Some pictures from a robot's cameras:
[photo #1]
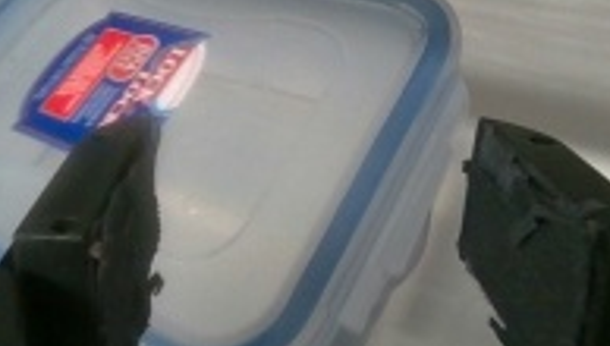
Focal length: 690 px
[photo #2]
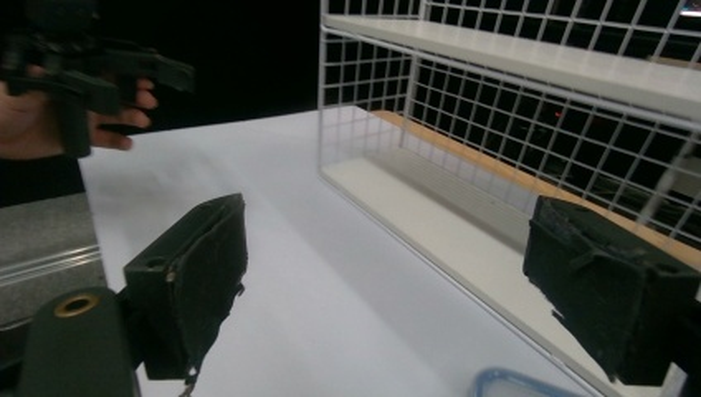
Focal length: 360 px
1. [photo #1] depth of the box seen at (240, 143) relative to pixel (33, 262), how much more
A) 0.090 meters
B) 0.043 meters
B
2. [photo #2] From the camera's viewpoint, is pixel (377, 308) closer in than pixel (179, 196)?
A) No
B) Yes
B
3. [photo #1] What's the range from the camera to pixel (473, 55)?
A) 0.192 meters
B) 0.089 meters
A
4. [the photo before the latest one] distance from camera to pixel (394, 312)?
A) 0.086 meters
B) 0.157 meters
B
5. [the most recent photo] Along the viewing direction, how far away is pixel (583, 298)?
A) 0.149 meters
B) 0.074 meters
B
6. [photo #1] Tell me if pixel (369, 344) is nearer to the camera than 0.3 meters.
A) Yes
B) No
A
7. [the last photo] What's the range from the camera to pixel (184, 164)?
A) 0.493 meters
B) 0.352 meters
A
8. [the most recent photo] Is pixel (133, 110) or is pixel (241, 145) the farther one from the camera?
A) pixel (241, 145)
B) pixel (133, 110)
A
